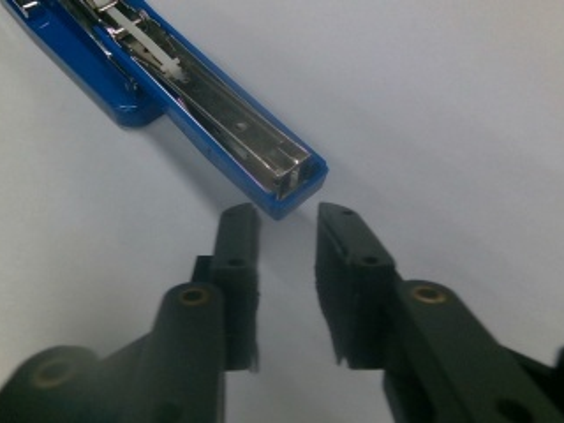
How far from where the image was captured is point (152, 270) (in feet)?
0.460

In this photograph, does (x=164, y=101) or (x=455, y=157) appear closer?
(x=164, y=101)

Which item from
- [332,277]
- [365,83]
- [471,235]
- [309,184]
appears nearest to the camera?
[332,277]

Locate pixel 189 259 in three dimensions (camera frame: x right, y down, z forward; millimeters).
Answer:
(-35, 18, 143)

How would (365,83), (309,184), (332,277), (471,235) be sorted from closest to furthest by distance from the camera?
(332,277)
(309,184)
(471,235)
(365,83)

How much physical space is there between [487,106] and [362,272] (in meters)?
0.148

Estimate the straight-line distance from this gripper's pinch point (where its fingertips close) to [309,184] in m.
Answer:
0.020

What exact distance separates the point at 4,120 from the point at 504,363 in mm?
201

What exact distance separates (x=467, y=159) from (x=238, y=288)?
0.137 metres

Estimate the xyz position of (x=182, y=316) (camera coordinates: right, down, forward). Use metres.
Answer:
(-0.017, 0.018, 0.064)

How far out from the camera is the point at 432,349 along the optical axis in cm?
5.8

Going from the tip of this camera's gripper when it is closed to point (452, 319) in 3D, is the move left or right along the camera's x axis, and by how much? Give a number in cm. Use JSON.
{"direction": "right", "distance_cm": 2.8}

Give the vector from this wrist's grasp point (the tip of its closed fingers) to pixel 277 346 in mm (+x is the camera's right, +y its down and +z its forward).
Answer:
(-1, 40, 20)

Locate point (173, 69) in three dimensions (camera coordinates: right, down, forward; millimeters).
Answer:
(-41, -54, 142)

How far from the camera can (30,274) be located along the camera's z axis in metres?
0.136

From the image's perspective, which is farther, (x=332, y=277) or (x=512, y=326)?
(x=512, y=326)

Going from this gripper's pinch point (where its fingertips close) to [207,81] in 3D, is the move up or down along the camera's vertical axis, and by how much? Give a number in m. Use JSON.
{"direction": "up", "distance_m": 0.054}

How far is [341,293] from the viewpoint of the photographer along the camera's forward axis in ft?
0.272

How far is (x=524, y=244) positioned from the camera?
0.514 feet

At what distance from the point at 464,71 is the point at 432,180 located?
6.8 cm

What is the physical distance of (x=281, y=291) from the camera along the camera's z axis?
0.462ft

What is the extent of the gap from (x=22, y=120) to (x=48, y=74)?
0.029 metres

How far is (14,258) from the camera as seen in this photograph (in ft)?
0.453

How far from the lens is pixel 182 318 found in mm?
64

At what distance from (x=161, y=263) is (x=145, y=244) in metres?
0.010

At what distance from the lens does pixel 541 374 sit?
6.4 cm

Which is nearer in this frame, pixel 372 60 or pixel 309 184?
pixel 309 184
